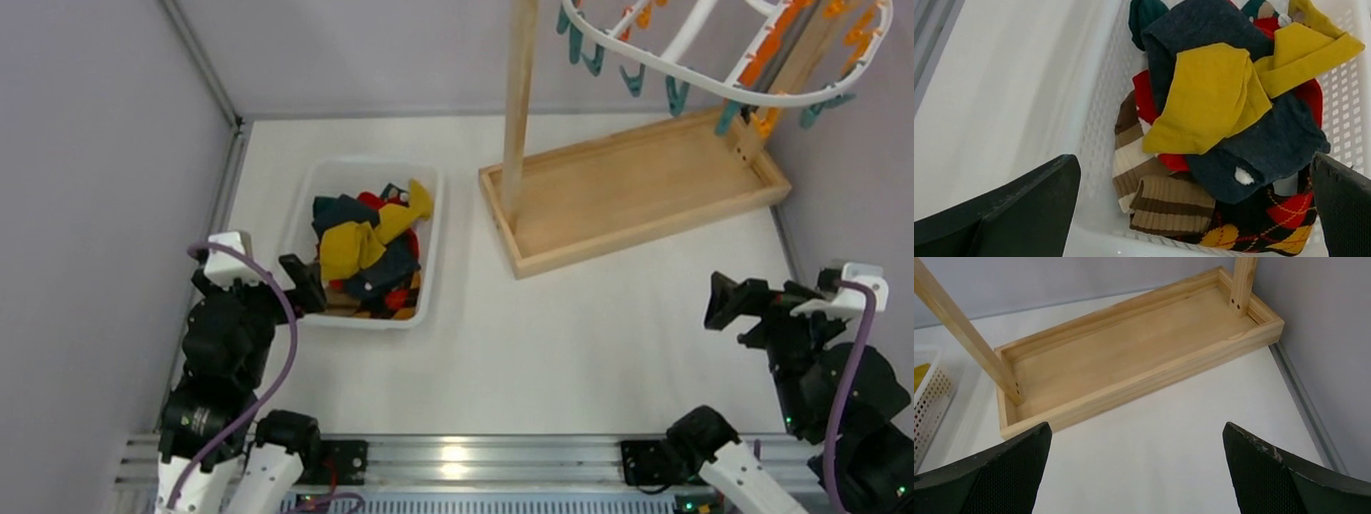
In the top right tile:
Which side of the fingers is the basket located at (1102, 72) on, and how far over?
Left: 7.7 cm.
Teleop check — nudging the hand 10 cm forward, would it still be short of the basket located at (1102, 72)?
Yes.
